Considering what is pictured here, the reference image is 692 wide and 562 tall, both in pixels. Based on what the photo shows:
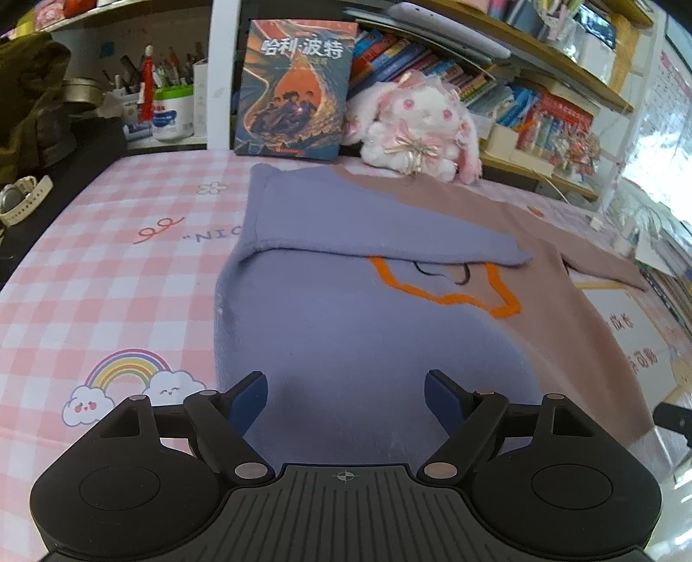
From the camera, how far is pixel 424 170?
466mm

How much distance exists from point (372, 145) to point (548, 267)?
30.9 centimetres

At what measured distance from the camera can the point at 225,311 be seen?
208 millimetres

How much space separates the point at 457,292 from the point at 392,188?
0.207 m

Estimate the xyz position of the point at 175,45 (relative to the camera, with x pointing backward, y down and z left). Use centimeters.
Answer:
(-47.0, -55.5, 37.7)

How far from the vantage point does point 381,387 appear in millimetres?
187

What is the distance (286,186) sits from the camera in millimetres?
341

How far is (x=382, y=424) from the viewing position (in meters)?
0.169

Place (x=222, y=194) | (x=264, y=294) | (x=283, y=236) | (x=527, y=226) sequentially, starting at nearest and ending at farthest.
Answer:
1. (x=264, y=294)
2. (x=283, y=236)
3. (x=222, y=194)
4. (x=527, y=226)

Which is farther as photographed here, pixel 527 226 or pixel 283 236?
pixel 527 226

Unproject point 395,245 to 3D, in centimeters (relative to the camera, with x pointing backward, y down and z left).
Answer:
(-30.4, -5.0, -4.6)

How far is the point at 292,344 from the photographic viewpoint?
7.96 inches

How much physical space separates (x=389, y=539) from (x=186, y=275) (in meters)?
0.252

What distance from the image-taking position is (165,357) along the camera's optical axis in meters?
0.186

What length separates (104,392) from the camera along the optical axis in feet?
0.511

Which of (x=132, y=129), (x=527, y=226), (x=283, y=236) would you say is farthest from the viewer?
(x=132, y=129)

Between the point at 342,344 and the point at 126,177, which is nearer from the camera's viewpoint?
the point at 342,344

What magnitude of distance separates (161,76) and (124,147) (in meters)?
0.175

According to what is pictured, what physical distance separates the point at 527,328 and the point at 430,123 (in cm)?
33.7

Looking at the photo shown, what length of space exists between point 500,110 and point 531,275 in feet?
1.520

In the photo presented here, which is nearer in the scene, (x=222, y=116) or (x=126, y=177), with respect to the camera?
(x=126, y=177)

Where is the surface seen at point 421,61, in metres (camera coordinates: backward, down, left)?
(-0.472, -0.440, -0.139)

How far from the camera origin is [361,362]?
0.652 feet
